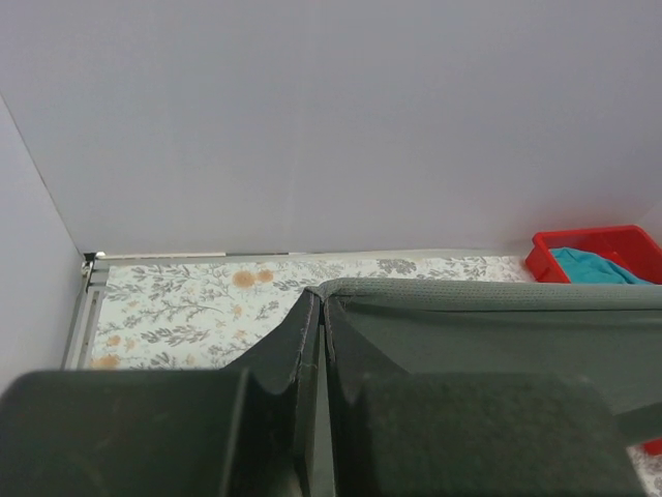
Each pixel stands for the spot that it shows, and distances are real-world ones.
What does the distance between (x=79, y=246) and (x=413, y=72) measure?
63.9 cm

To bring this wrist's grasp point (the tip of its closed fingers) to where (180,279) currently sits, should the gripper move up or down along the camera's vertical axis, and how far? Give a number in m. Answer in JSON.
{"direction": "down", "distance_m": 0.031}

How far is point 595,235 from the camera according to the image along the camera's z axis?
0.88 meters

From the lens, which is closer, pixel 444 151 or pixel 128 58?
pixel 128 58

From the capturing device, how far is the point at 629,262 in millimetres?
923

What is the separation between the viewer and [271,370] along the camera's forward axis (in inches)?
3.06

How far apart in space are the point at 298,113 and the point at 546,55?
1.197 ft

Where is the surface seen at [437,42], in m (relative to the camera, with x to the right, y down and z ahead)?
(0.153, -0.279, 0.538)

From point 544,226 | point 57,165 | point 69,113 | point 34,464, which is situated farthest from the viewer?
point 544,226

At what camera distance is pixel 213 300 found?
2.351 feet

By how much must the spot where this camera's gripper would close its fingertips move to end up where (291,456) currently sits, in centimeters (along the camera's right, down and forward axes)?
(-0.3, 1.2, -9.1)

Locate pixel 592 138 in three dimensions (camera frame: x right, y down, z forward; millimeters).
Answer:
(472, -199, 702)

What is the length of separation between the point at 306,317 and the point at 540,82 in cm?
65.2

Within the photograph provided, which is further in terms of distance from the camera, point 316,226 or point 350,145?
point 316,226

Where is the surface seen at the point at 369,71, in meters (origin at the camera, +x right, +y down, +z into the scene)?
(0.065, -0.248, 0.556)

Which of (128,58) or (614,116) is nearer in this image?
(128,58)

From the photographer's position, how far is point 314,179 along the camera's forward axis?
2.260 ft

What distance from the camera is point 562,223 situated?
88.4cm

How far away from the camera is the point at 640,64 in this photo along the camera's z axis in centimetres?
60.6

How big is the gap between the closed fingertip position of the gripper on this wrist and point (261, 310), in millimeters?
585

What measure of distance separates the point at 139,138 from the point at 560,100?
646 millimetres

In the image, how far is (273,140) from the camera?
0.62 m

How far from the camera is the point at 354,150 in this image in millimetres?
655

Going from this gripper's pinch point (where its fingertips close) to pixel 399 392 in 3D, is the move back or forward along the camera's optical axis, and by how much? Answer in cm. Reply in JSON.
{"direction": "back", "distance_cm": 11.7}

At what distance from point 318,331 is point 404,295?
0.06m

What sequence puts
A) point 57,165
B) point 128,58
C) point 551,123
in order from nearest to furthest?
1. point 128,58
2. point 57,165
3. point 551,123

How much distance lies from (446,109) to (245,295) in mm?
457
